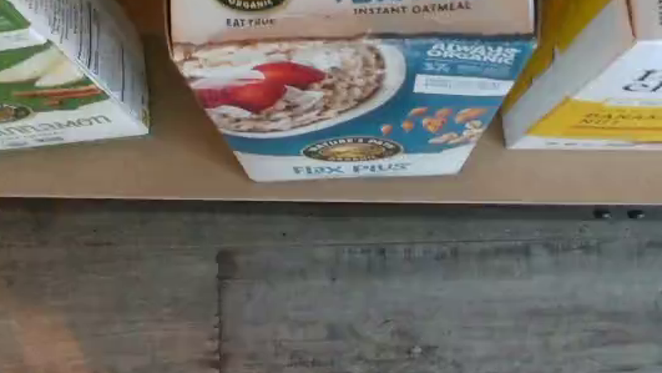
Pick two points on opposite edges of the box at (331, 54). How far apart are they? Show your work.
Actual size ≈ 12.0 cm
Opposite edges: (173, 54), (529, 54)
Apparent size = 529 - 173 = 356 px
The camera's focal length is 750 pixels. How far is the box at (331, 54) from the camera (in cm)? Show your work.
Distance = focal length * actual size / apparent size = 750 * 12.0 / 356 = 25.3 cm
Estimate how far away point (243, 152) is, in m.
0.372
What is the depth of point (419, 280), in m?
0.521
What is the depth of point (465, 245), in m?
0.522
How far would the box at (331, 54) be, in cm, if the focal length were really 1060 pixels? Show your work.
Distance = focal length * actual size / apparent size = 1060 * 12.0 / 356 = 35.7 cm
